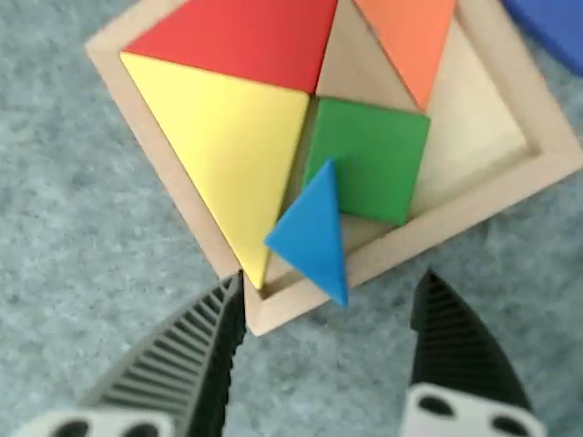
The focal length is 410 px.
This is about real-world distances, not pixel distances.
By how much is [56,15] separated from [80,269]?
9.2cm

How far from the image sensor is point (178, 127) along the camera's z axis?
136 mm

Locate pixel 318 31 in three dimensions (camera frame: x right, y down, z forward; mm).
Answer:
(9, -59, 127)

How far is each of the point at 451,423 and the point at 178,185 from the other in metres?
0.106

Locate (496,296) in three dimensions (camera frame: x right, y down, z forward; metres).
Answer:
(0.067, 0.024, 0.134)

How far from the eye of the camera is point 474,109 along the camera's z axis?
0.407 feet

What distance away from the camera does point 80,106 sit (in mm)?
148

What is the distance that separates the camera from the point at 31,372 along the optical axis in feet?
0.559

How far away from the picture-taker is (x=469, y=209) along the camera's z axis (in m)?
0.130

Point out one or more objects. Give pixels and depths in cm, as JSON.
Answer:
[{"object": "green square", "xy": [378, 159], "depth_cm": 12.8}, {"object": "small light-blue triangle", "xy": [314, 237], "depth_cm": 12.8}, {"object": "wooden tray", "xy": [455, 204], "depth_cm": 13.0}]

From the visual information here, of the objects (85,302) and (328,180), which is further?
(85,302)

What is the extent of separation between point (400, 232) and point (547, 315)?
54mm

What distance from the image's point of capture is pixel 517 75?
0.117 m

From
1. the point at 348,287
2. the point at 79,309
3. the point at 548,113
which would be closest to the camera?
the point at 548,113

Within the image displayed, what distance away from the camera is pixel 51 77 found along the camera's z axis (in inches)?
5.83

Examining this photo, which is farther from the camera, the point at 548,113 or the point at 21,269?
the point at 21,269

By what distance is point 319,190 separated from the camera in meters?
0.125

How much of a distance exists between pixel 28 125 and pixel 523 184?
0.172 meters
